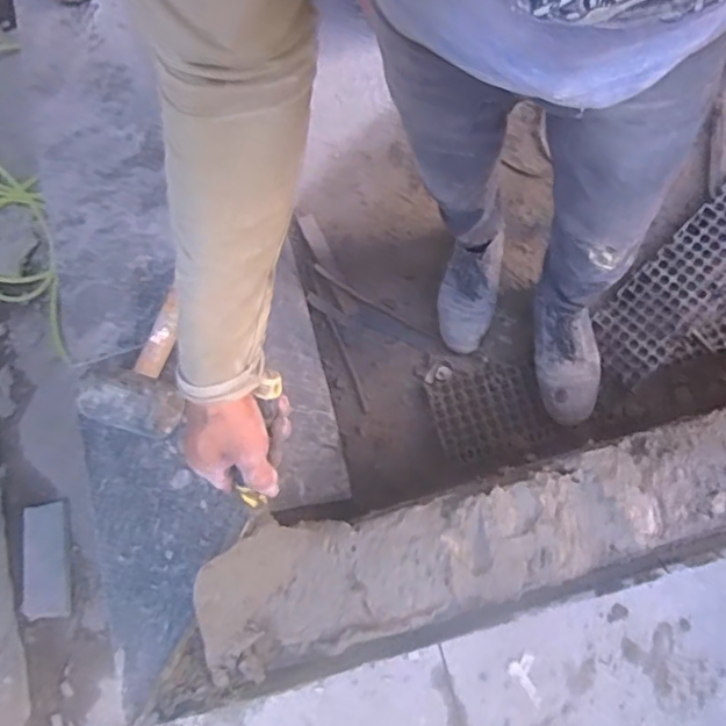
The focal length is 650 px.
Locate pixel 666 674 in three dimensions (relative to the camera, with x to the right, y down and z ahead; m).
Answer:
(0.480, 0.490, 1.028)

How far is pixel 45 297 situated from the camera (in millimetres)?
1298

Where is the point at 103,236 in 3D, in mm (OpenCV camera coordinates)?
(-328, -163, 833)

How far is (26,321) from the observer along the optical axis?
4.261 feet

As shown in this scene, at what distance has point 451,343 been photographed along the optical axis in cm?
128.0

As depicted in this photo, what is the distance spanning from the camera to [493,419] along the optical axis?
1282 mm

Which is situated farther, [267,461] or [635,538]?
[635,538]

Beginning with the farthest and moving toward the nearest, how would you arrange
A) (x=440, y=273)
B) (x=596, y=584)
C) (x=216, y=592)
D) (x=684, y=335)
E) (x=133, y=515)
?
1. (x=440, y=273)
2. (x=684, y=335)
3. (x=133, y=515)
4. (x=596, y=584)
5. (x=216, y=592)

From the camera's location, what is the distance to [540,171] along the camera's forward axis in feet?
4.539

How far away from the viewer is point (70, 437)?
1.247 metres

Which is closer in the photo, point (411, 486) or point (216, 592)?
point (216, 592)

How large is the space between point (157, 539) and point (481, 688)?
24.46 inches

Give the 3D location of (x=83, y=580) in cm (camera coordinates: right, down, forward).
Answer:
(-48.8, 37.7, 118.8)

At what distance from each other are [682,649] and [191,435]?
90.1 centimetres

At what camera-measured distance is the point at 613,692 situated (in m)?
1.036

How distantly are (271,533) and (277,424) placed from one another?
3.90 inches

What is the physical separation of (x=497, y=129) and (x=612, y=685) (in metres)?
0.873

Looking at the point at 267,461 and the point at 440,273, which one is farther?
the point at 440,273

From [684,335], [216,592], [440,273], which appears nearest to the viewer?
[216,592]

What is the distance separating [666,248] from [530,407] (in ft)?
1.426

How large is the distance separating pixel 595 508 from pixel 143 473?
50.4 centimetres

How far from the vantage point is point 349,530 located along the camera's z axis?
734 millimetres

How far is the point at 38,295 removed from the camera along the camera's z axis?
130.3cm
